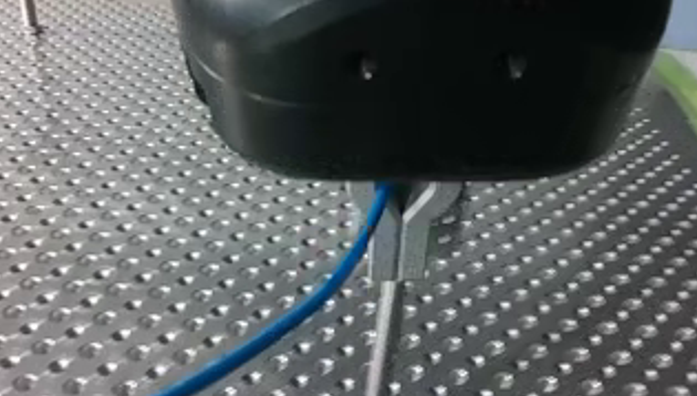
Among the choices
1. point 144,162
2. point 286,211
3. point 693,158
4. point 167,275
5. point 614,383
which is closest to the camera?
point 614,383

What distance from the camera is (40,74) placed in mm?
514

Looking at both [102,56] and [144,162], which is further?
[102,56]

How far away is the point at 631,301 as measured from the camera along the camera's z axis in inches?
13.93

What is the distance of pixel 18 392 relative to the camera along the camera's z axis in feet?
0.87

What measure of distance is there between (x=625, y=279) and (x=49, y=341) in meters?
0.29

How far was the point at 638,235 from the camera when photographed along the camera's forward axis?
1.332 feet

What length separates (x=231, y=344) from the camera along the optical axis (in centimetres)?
29.9

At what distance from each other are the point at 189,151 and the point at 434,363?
225mm

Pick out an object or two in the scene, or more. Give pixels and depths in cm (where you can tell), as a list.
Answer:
- metal clip (403,248)
- thin post (377,368): 23.3 cm
- cable (237,352)

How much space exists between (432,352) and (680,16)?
2.178 ft

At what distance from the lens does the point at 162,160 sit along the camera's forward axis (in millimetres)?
426

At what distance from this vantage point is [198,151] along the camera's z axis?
440 millimetres

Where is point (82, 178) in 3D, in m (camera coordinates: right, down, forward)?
(-0.157, -0.012, 0.400)

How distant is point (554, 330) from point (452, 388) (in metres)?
0.07

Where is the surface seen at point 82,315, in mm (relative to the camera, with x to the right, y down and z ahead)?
(-121, 54, 306)

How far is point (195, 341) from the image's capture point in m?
0.30

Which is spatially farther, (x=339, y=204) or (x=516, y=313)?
(x=339, y=204)
